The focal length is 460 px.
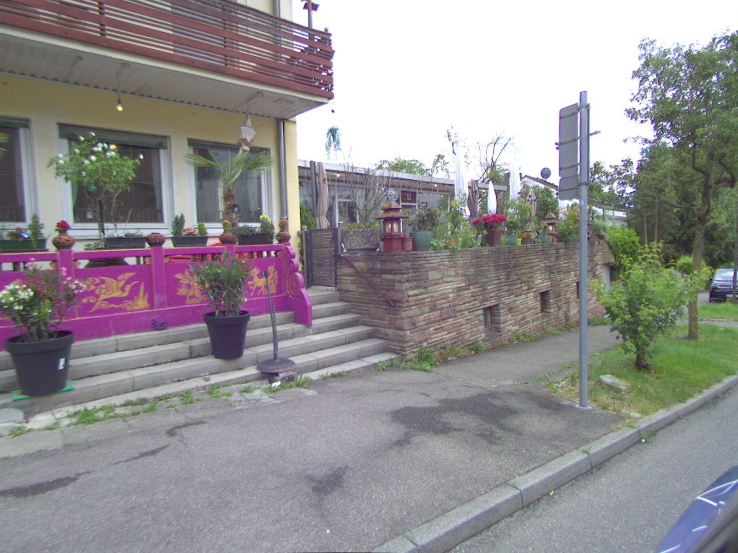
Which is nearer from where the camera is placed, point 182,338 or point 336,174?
point 182,338

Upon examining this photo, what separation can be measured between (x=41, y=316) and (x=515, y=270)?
338 inches

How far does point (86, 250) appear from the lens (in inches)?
219

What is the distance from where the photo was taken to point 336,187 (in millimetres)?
14969

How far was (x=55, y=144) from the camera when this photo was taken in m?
6.24

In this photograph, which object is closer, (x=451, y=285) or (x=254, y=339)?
(x=254, y=339)

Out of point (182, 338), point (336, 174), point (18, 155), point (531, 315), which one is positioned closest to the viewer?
point (182, 338)

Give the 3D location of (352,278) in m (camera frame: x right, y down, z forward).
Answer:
(-0.28, 0.03, 7.68)

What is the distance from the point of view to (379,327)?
724 centimetres

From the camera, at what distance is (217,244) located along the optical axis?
20.5 ft

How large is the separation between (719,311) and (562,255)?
344 inches

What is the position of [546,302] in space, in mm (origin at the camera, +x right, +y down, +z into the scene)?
(4483, 642, 11883)

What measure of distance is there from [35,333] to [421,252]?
508cm

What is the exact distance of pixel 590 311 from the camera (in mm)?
4947

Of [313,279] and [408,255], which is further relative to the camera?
[313,279]

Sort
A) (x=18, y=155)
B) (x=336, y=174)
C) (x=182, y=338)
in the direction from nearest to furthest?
(x=182, y=338)
(x=18, y=155)
(x=336, y=174)

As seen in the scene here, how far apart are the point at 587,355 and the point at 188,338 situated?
6.75 m

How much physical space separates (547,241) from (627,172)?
2274 mm

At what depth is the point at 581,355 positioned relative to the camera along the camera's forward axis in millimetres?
8373

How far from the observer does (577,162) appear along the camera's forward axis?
5154 millimetres

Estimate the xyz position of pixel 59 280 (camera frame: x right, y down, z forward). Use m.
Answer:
(-3.52, 0.04, 5.02)

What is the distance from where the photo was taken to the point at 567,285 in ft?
40.9

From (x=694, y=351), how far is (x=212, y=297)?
7335 mm
